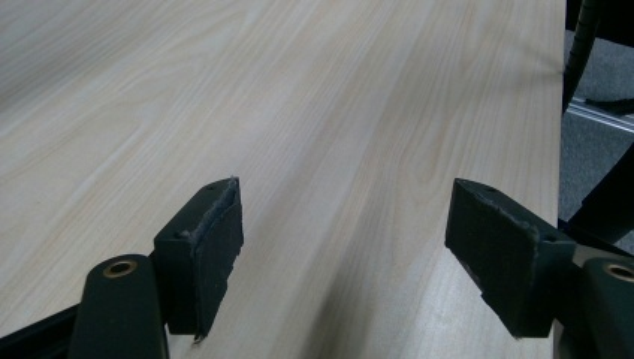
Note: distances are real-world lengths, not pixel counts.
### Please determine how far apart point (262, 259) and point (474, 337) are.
97 mm

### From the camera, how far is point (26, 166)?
167 mm

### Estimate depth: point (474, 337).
135 mm

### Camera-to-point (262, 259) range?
148 mm

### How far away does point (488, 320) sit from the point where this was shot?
138 mm

